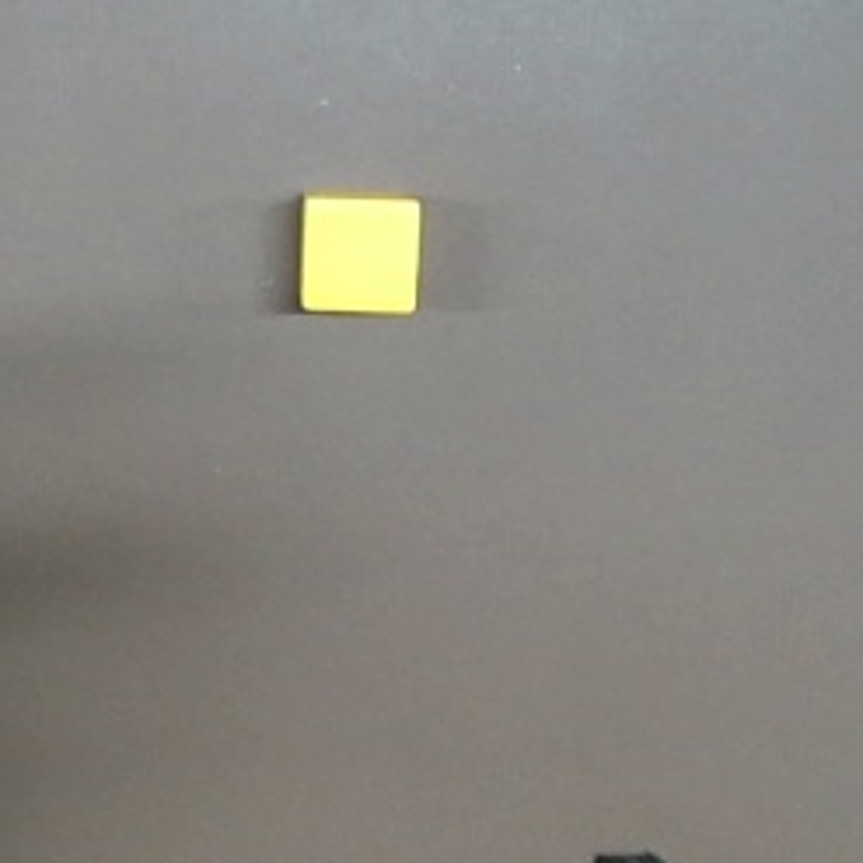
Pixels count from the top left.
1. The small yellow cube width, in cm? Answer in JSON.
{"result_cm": 5.2}
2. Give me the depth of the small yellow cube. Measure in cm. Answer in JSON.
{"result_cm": 60.6}
